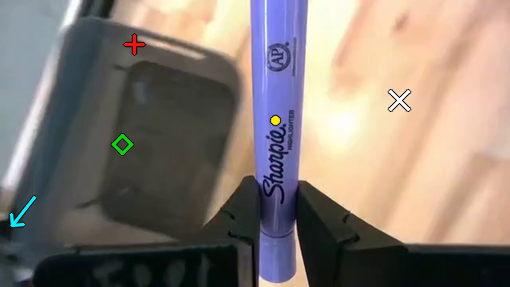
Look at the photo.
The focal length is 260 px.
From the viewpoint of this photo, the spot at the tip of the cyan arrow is 26.0 cm away.
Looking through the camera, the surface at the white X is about 27.0 cm away.
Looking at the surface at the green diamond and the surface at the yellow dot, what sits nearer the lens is the surface at the yellow dot.
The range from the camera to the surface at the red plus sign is 26.3 cm.
